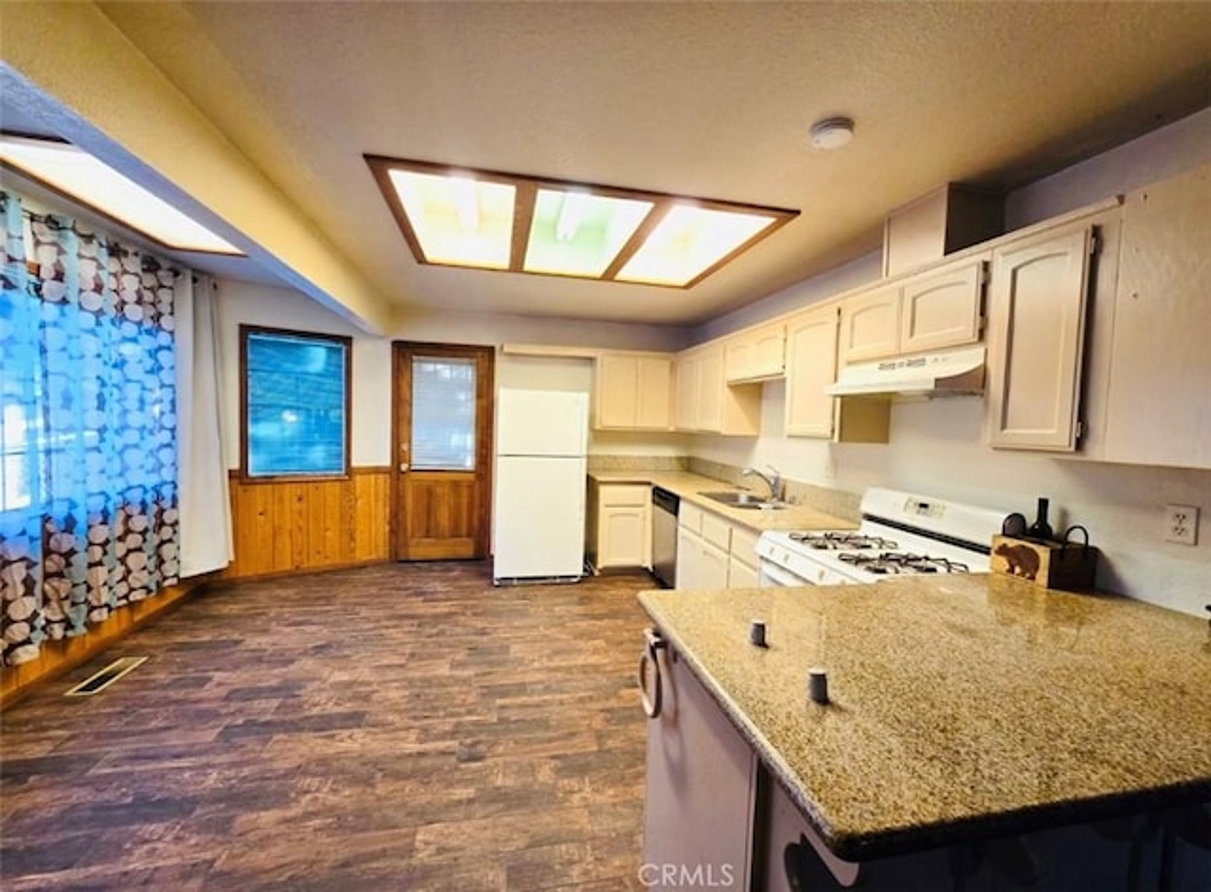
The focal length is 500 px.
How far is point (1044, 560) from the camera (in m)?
1.675
